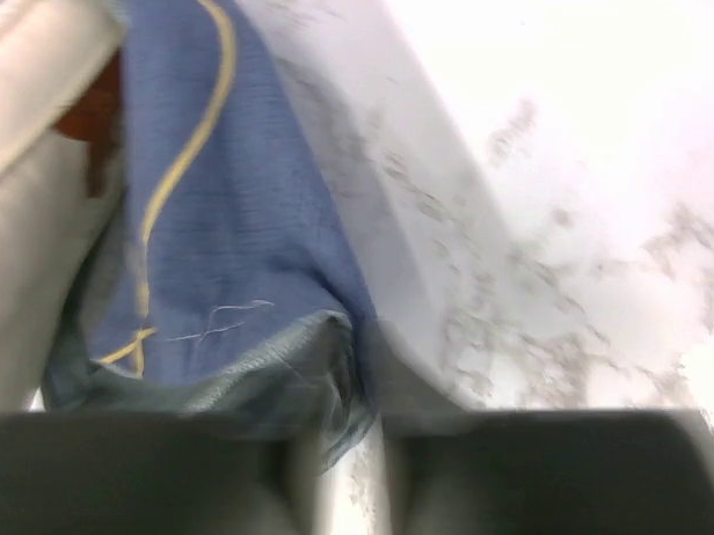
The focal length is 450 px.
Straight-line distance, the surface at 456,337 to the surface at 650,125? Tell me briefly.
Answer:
My estimate is 0.137 metres.
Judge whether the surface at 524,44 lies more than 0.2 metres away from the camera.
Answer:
Yep.
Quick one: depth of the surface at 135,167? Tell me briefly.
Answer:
Somewhere near 0.194 metres.
